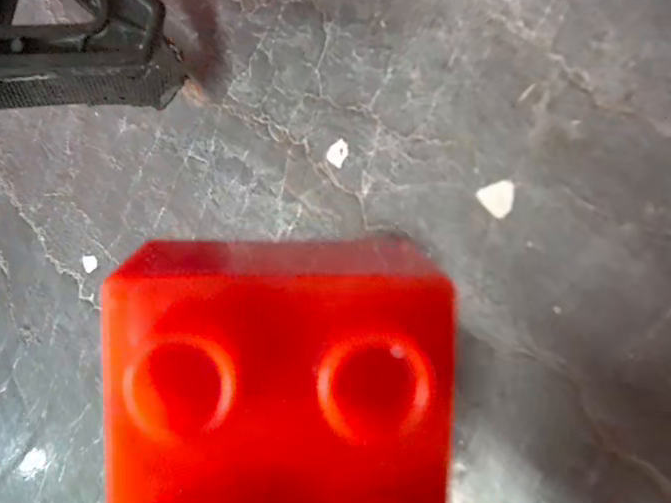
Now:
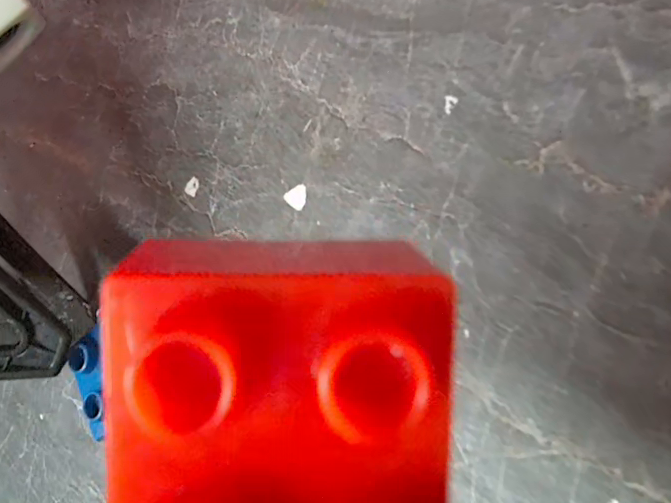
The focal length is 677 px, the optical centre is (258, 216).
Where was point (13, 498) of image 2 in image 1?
[84, 488]
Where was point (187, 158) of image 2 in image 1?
[334, 112]
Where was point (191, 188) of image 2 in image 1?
[336, 155]
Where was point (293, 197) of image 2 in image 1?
[492, 197]
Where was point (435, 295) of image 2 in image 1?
on the gripper
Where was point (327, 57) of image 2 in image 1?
out of view
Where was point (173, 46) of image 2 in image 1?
out of view
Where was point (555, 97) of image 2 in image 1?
out of view
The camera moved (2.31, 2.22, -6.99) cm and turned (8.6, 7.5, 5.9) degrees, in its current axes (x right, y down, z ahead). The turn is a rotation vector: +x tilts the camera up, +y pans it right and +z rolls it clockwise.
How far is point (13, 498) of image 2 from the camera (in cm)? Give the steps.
Match in image 1: (84, 488)
Lens distortion: small, but non-square pixels can throw off triangulation
Depth by eye ≈ 28.9 cm
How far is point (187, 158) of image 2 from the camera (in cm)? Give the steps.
Match in image 1: (334, 112)
Lens distortion: small, but non-square pixels can throw off triangulation
Depth by eye ≈ 27.0 cm
